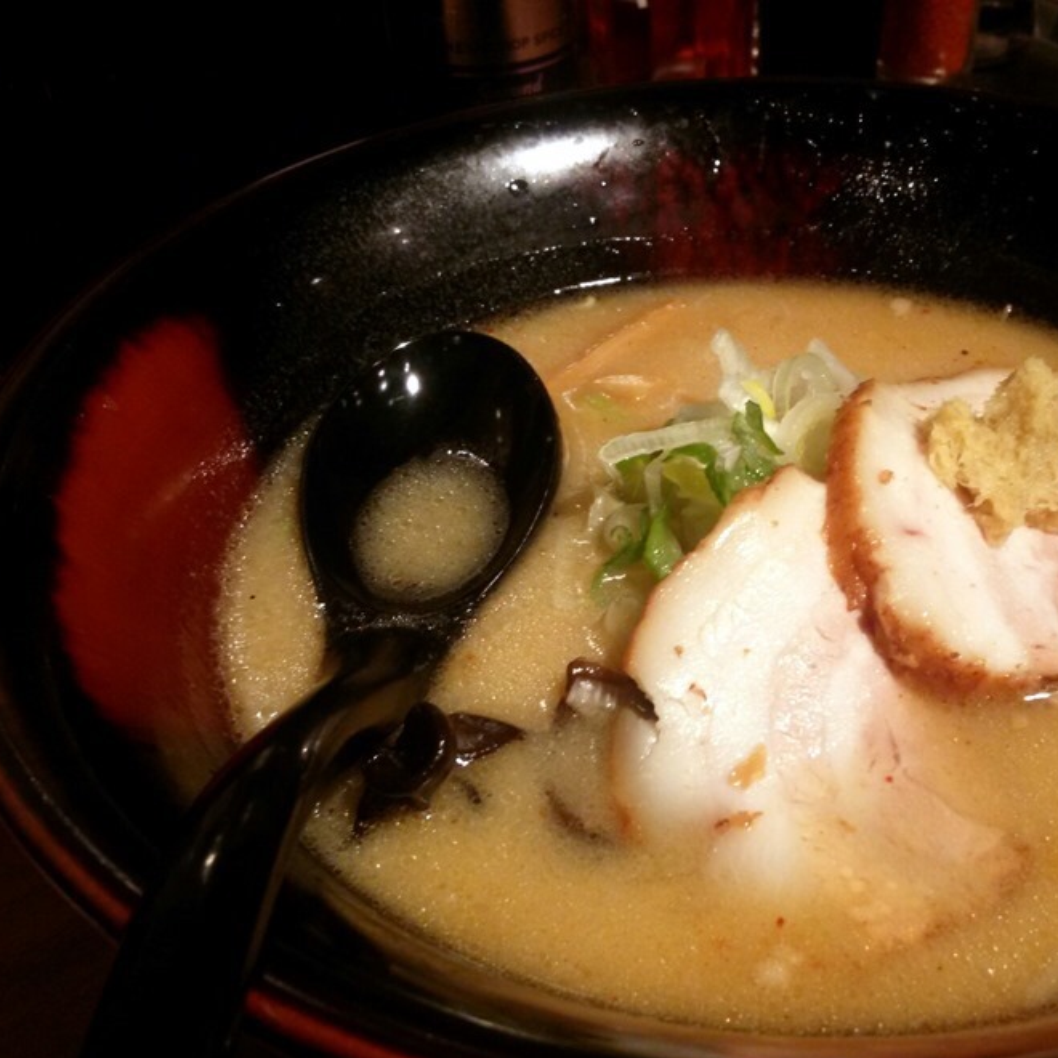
Side to side, the width of the pork slice seen at (x=791, y=734) is about 53 millimetres.
Of the black spoon and the pork slice seen at (x=791, y=734), the camera is farther from the pork slice.
The scene depth at the ramen soup is 280 millimetres.
The direct distance between the pork slice seen at (x=791, y=734) and the ramen soup seen at (x=853, y=669) works out to 19 millimetres.
